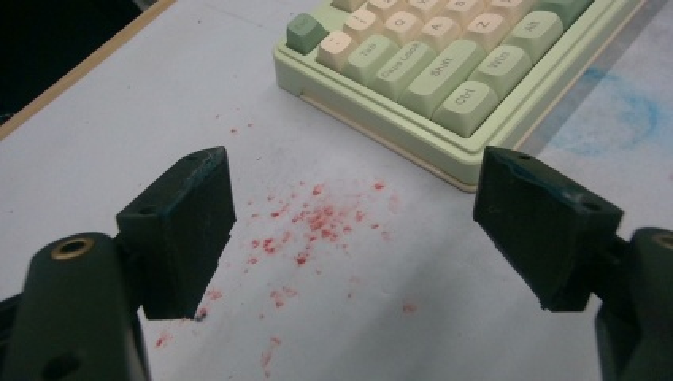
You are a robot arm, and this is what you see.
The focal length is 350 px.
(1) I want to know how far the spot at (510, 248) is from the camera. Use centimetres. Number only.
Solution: 9.1
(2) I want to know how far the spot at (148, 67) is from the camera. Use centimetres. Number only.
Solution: 30.8
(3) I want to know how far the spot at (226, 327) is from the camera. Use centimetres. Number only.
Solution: 15.3
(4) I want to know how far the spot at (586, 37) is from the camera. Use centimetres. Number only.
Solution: 14.7
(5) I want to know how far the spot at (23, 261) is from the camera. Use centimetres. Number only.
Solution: 22.3
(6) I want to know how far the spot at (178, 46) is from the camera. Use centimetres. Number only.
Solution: 30.9
